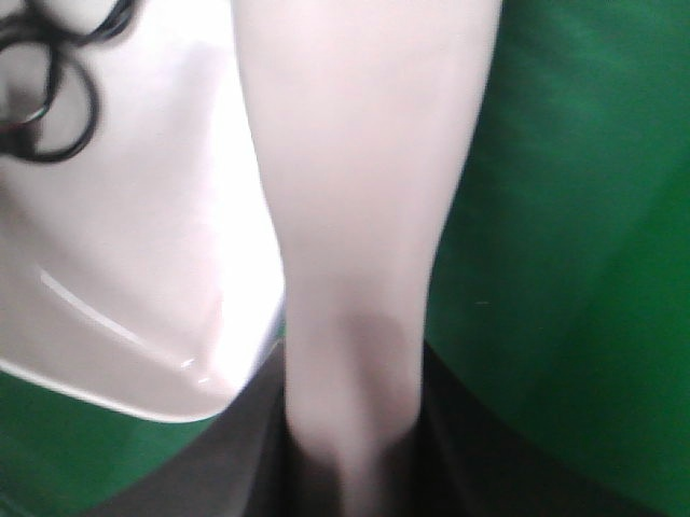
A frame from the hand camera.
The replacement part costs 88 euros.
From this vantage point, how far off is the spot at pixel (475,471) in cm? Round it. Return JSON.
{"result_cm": 7}
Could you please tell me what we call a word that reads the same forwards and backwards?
A palindrome
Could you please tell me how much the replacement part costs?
The replacement part costs 88 euros.
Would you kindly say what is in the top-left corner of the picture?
It looks like a looped black cable or cord.
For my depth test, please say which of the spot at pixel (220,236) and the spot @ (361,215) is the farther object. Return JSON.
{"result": "spot at pixel (220,236)"}
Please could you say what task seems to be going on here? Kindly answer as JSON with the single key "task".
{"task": "holding a long pale object in the gripper near a white tray-like container with black cable in it"}
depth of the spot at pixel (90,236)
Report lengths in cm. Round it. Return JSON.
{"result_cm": 24}
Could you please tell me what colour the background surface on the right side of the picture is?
The background surface on the right is green.
